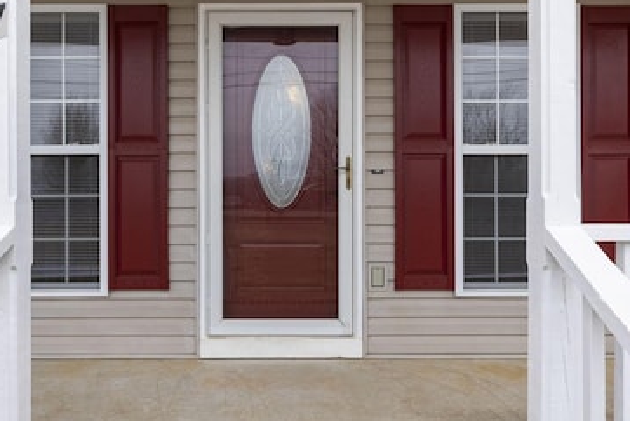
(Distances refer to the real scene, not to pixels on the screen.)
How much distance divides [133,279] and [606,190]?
270cm

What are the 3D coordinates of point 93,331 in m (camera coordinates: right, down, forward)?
(-1.25, 0.68, 3.87)

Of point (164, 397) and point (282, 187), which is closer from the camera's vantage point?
point (164, 397)

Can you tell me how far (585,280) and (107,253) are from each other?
2.92m

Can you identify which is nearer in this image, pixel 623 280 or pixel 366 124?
pixel 623 280

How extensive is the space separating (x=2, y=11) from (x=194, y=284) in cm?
230

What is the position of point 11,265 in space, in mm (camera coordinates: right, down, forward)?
(-794, 143, 1796)

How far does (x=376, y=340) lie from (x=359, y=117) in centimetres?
125

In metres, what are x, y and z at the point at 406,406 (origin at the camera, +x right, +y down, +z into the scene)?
(0.40, 0.86, 3.06)

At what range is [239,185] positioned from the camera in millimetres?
3945

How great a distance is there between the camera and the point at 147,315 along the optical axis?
3882mm

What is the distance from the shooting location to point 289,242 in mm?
3939

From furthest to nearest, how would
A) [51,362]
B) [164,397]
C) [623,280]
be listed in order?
[51,362]
[164,397]
[623,280]

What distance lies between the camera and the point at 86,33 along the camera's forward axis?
388 centimetres

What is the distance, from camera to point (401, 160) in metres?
3.90

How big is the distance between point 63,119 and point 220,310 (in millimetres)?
1391

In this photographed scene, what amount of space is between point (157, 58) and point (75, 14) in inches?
21.2

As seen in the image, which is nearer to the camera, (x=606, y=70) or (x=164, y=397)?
(x=164, y=397)

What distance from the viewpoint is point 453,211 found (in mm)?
3926

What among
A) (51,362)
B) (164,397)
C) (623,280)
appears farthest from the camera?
(51,362)

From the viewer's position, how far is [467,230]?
3.97 metres

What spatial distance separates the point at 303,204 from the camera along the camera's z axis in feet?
12.9

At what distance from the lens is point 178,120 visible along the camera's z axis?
12.7ft
